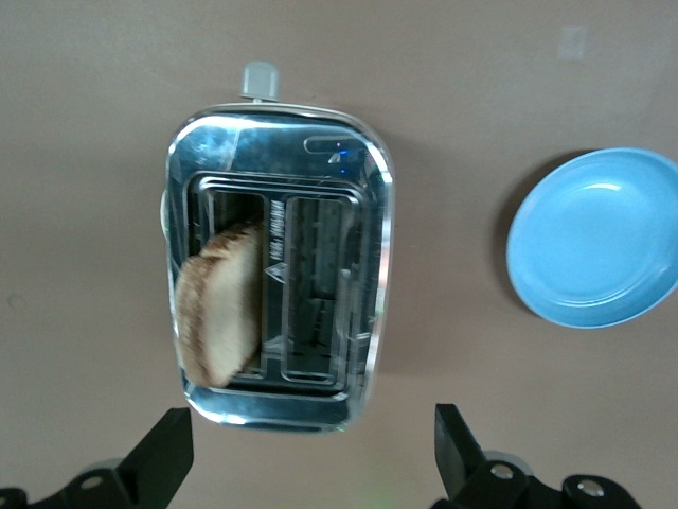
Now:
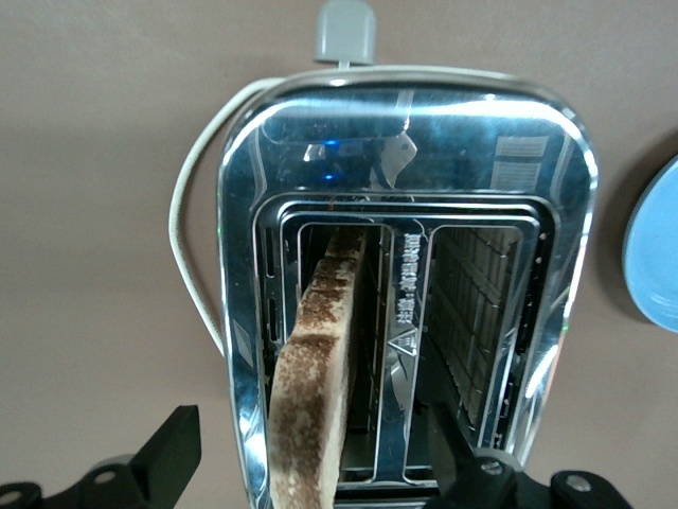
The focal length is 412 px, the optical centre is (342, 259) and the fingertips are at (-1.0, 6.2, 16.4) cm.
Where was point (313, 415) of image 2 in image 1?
[198, 292]
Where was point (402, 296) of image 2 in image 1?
[271, 240]
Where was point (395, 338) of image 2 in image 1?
[268, 268]
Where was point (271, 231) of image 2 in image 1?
[197, 196]
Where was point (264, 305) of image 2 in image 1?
[191, 242]
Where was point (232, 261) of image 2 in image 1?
[171, 211]
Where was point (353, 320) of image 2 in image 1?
[255, 264]
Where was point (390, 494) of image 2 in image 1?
[276, 389]
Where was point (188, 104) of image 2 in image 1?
[180, 121]
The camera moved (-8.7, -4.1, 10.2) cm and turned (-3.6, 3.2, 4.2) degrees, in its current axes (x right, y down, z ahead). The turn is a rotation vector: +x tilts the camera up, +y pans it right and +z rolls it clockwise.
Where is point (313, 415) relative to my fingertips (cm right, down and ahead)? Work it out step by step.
Same point in image 1: (198, 292)
Lens distortion: small
With the camera's turn undone = (198, 292) rotated by (3.6, -3.2, -4.2) degrees = (174, 278)
Parallax in x = 174 - 313 = -139 px
Pixels from centre = 174 - 342 = -168 px
Depth = (focal length * move right - pixels from centre * move ahead) / parallax = (412 * (-8.7) - (-168) * 10.2) / (-139) = (-3584.4 - (-1713.6)) / (-139) = -1870.8 / (-139) = 13.5 cm
Right of the camera = (x - centre x) * depth / focal length = (313 - 342) * 13.5 / 412 = -1.0 cm
Down from the camera = (y - centre y) * depth / focal length = (415 - 259) * 13.5 / 412 = 5.1 cm
Offset = (right, down, depth) - fingertips = (-1.0, 5.1, 13.5) - (-1.0, 6.2, 16.4) = (0.0, -1.1, -2.9) cm
Would the fingertips close on that exact spot? maybe
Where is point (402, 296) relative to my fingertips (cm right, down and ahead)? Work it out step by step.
Same point in image 1: (271, 240)
Lens distortion: small
With the camera's turn undone = (271, 240) rotated by (3.6, -3.2, -4.2) degrees = (245, 220)
Parallax in x = 245 - 402 = -157 px
Pixels from centre = 245 - 342 = -97 px
Depth = (focal length * move right - pixels from centre * move ahead) / parallax = (412 * (-8.7) - (-97) * 10.2) / (-157) = (-3584.4 - (-989.4)) / (-157) = -2595 / (-157) = 16.5 cm
Right of the camera = (x - centre x) * depth / focal length = (402 - 342) * 16.5 / 412 = 2.4 cm
Down from the camera = (y - centre y) * depth / focal length = (296 - 259) * 16.5 / 412 = 1.5 cm
Offset = (right, down, depth) - fingertips = (2.4, 1.5, 16.5) - (-1.0, 6.2, 16.4) = (3.4, -4.7, 0.1) cm
Would the fingertips close on that exact spot? no
